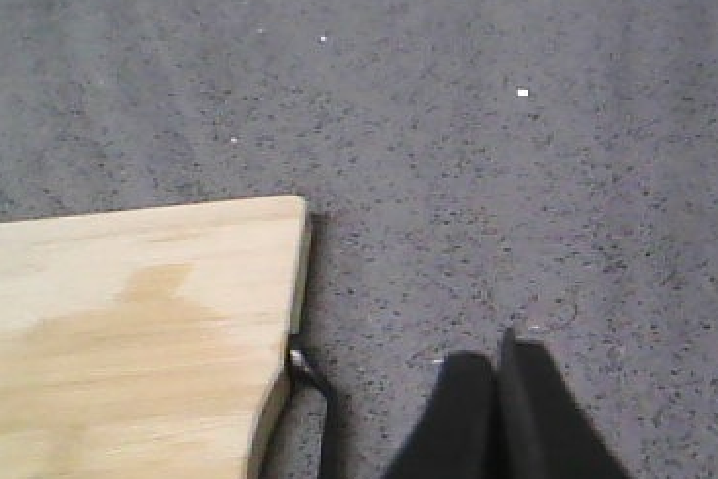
1. What's the left-right separation from the fingertips to the cutting board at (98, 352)?
15.3cm to the left
